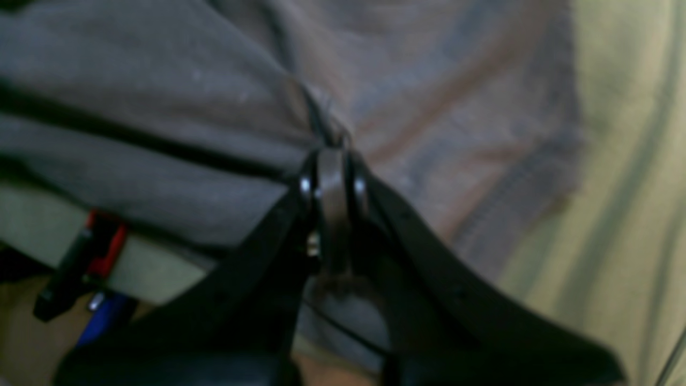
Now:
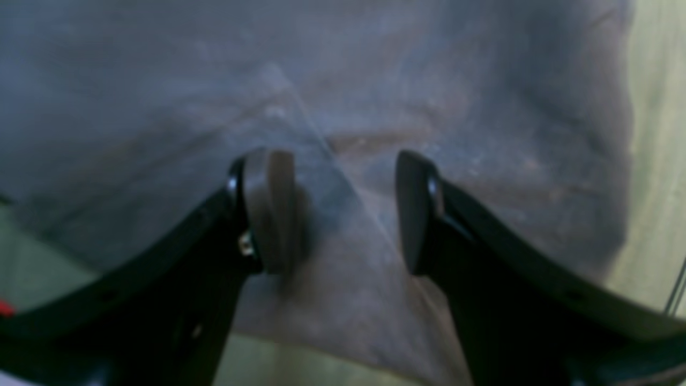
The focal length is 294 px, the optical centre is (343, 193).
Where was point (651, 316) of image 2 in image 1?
on the gripper
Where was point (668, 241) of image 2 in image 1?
out of view
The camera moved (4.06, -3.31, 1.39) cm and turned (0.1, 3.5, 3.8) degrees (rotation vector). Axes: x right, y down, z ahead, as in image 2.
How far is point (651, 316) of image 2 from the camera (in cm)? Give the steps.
Same point in image 1: it moves with the camera, so can't triangulate
Depth ~ 4.7 cm
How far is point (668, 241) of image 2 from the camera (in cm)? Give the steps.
Same point in image 1: out of view, so can't triangulate
Depth ~ 17.1 cm
